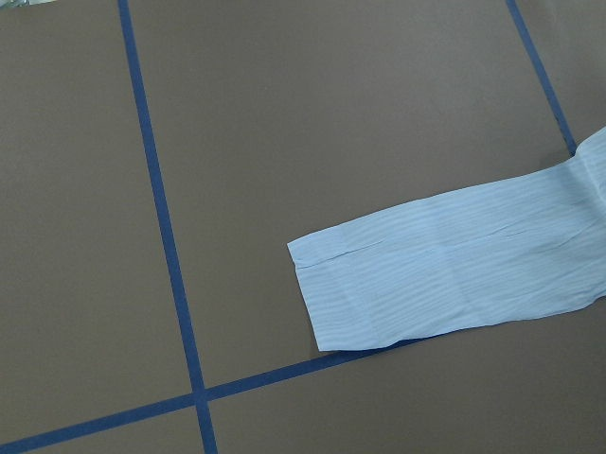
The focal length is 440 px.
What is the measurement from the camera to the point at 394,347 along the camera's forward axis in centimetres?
37.9

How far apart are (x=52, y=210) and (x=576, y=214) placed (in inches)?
18.81

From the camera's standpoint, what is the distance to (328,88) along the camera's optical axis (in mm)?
430

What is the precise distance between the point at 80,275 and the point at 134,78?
0.624ft

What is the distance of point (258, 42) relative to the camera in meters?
0.436

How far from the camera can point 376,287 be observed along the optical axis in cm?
38.7

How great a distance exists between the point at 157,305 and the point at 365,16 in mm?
349

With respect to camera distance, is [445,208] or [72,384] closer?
[72,384]

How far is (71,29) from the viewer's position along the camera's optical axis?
423 mm

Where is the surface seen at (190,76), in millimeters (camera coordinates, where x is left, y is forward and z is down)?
(108, 421, -147)

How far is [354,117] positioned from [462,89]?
116 mm

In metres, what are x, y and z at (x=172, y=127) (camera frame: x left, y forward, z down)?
(0.121, 0.408, -0.095)

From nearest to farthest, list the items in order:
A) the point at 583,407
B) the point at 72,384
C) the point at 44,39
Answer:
the point at 72,384 < the point at 583,407 < the point at 44,39

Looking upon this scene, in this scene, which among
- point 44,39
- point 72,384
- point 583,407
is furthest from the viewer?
point 44,39

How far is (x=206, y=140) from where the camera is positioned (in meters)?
0.408

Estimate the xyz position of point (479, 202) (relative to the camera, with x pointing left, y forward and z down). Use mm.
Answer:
(-165, 414, -25)

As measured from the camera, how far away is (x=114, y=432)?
0.346 m

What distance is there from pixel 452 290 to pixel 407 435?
127 mm

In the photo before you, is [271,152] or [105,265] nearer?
[105,265]

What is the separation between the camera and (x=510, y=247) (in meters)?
0.405

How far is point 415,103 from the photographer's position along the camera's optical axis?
43.4cm

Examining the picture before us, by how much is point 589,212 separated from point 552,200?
0.123ft

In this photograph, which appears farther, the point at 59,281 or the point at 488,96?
the point at 488,96
